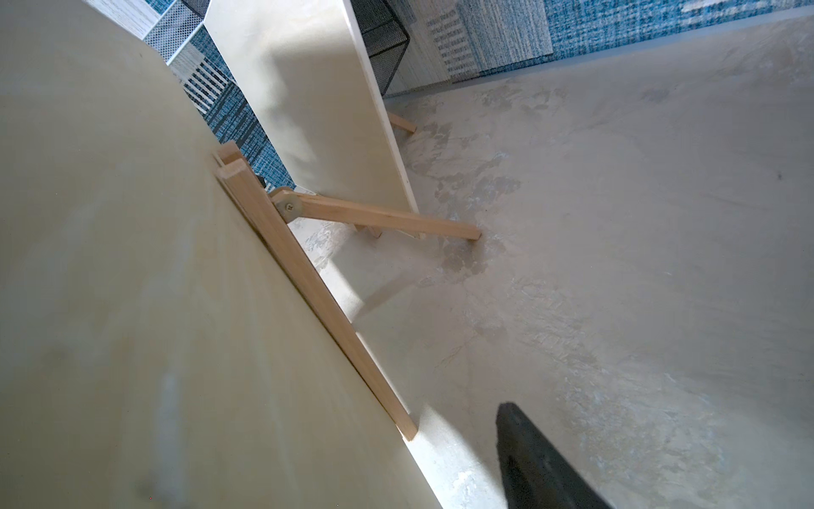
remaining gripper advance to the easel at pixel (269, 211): 10.0 centimetres.
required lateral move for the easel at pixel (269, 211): Left.
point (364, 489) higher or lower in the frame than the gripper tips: Lower.
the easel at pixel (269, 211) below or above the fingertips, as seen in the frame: Above.
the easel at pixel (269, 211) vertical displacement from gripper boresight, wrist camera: Up by 3.2 centimetres.
